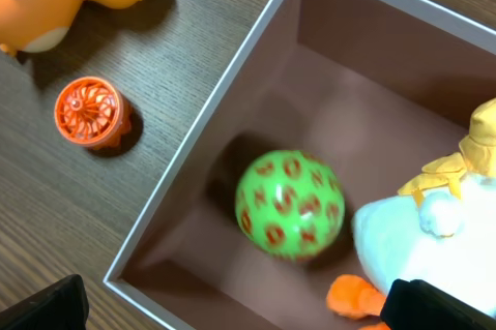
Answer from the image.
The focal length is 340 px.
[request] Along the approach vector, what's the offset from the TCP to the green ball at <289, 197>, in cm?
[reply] 8.3 cm
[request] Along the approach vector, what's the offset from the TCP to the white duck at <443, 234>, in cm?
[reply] 6.2 cm
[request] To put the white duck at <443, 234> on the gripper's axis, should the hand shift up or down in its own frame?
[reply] Down
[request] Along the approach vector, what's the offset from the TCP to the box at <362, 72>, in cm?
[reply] 18.2 cm
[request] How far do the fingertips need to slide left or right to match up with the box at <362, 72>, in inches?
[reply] 3.2 in right
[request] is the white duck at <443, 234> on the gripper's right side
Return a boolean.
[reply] True
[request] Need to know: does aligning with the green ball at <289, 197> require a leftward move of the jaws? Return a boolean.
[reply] False
